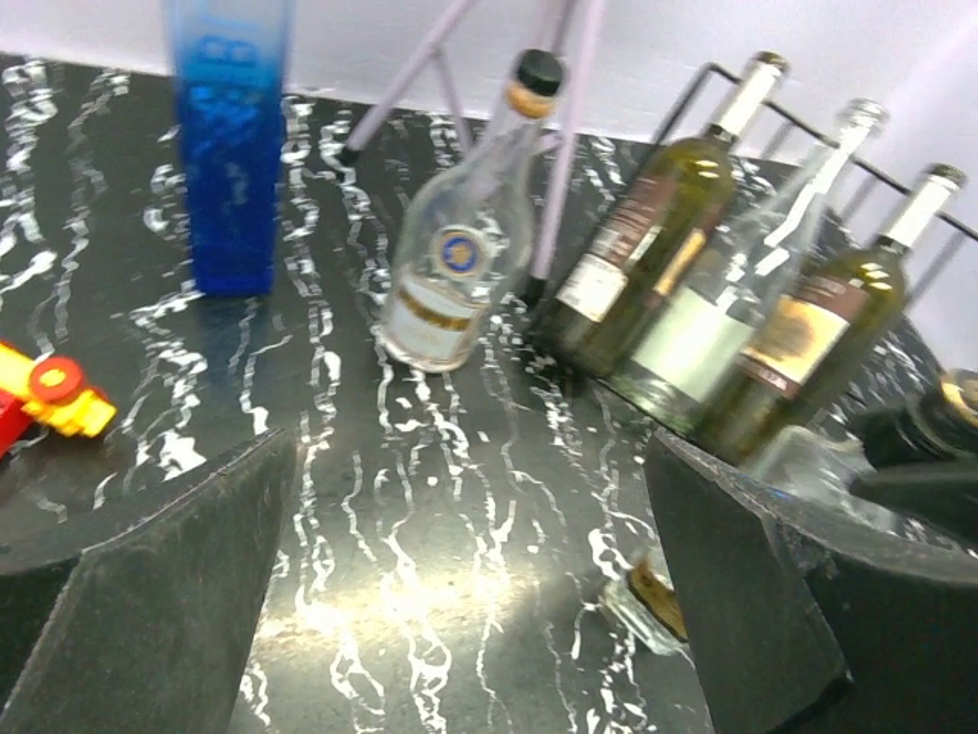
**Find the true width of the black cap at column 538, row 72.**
About 2.3 cm.

